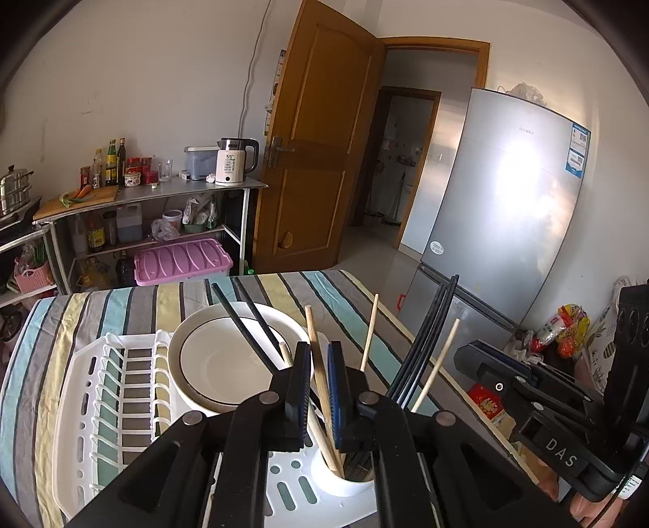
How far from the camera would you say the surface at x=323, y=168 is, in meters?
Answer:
Around 1.51 m.
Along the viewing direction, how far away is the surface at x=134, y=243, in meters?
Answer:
Around 1.09 m.
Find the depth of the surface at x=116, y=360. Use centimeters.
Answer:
Around 24 cm.
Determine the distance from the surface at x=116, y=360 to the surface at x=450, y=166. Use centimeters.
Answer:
Around 284 cm.
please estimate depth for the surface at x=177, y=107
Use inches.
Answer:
Around 38 in.
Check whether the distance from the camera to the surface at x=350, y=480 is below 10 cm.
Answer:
No.
